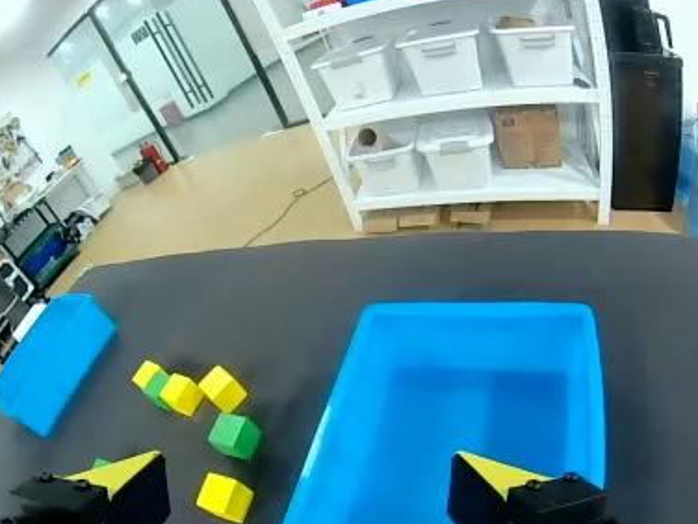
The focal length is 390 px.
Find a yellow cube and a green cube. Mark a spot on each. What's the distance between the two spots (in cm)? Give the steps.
Yellow cube: at (225, 497), depth ≈ 27.7 cm
Green cube: at (232, 435), depth ≈ 31.8 cm
Offset in the image plane ≈ 3.9 cm
Depth offset = 31.8 - 27.7 = 4.1 cm
Straight-line distance = sqrt(offset in the image plane^2 + depth offset^2) = sqrt(3.9^2 + 4.1^2) = 5.7 cm
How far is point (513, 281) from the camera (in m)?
0.352
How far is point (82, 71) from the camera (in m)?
3.148
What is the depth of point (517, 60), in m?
0.967
